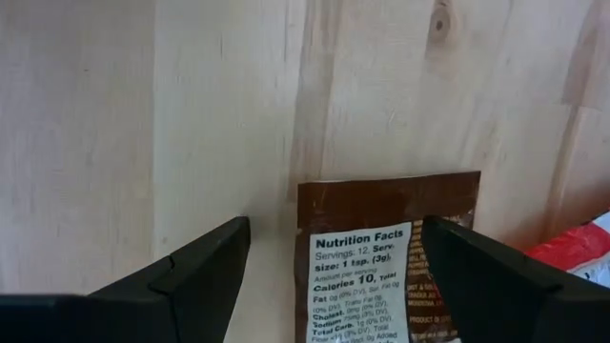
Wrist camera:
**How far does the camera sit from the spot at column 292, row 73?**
9.1 centimetres

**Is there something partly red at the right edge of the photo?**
Yes, a red and white item is partly in view at the right edge.

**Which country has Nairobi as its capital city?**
Nairobi is the capital of Kenya.

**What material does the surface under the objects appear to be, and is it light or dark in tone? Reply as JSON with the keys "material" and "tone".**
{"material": "wood", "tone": "light"}

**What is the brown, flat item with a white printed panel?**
It is a food packet with a nutrition label on it.

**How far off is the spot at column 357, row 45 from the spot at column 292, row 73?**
2.2 centimetres

